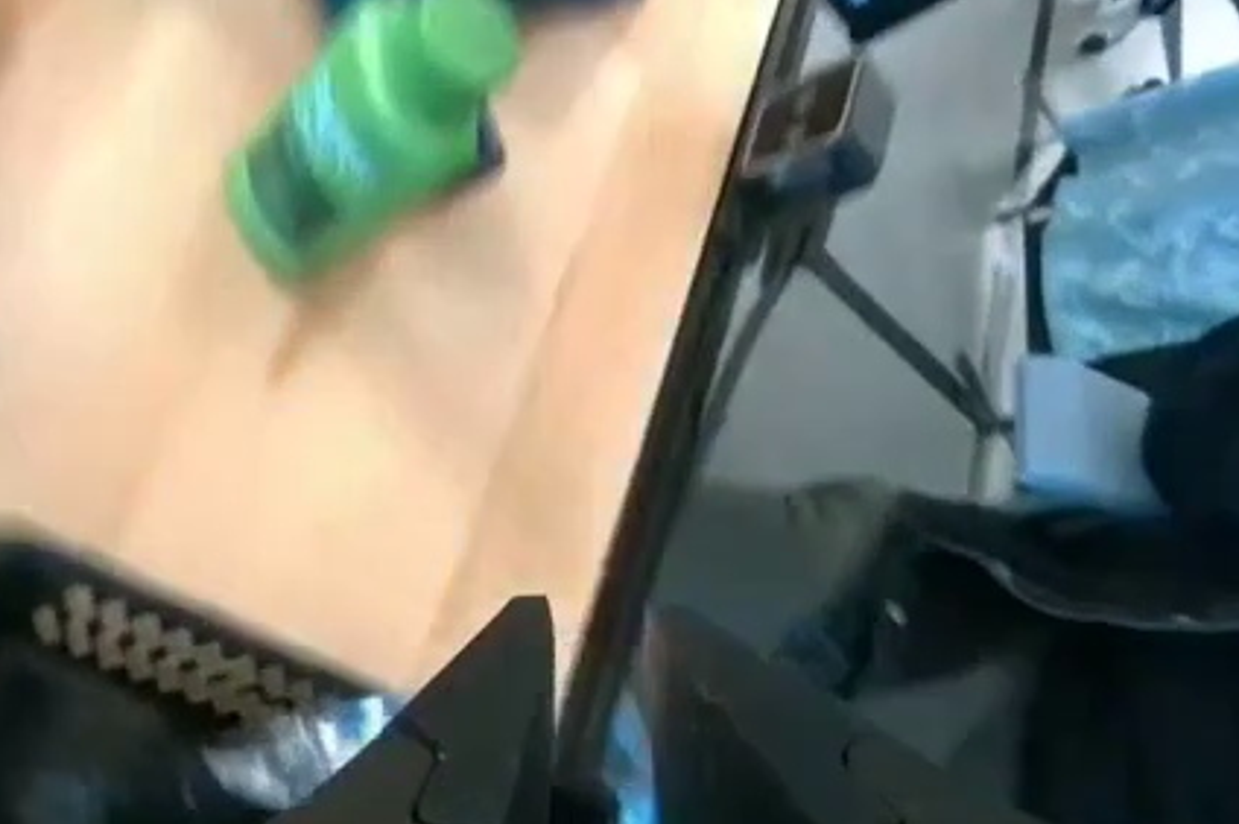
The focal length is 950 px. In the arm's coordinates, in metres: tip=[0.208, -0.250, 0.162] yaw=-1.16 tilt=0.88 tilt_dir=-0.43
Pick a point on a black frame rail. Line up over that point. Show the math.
Black frame rail: pixel (691, 445)
Spot straight below the gripper: (168, 650)
Error right in the picture ≈ 0.190 m
Error up in the picture ≈ 0.074 m
Picture right, in the arm's axes = (cos(yaw), sin(yaw)) = (cos(-1.16), sin(-1.16)) = (0.399, -0.917)
Picture up, in the arm's axes = (-sin(yaw), cos(yaw)) = (0.917, 0.399)
Move = error right * picture right + error up * picture up = 0.190 * (0.399, -0.917) + 0.074 * (0.917, 0.399) = (0.144, -0.145) m
Target = tip + move = (0.208, -0.250) + (0.144, -0.145) = (0.352, -0.395) m
Distance to move = sqrt(0.144^2 + (-0.145)^2) = 0.204 m
Lined up to begin with (within 0.02 m)? 0.204 >= 0.02, so no
